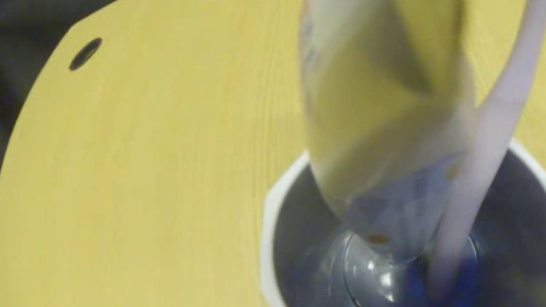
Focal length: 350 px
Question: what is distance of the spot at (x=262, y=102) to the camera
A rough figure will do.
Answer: 237 mm.

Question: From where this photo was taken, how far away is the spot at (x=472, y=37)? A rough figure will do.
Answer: 211 mm.

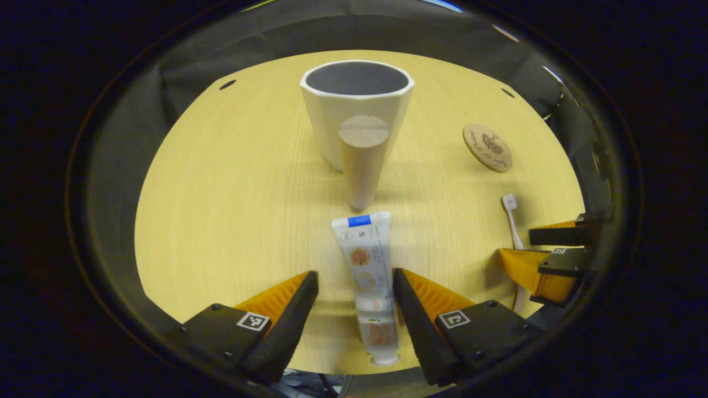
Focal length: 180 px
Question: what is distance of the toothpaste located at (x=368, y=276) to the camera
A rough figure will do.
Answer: 139 mm.

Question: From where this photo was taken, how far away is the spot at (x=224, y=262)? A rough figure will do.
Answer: 146 mm.

